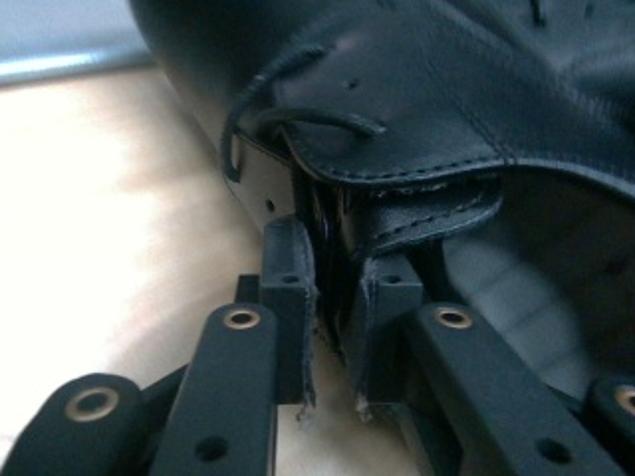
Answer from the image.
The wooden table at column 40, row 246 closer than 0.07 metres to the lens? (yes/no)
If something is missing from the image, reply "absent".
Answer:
no
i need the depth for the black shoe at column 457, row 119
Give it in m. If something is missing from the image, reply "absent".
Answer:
It's 0.092 metres away.
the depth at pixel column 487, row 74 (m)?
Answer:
0.101 metres from the camera.
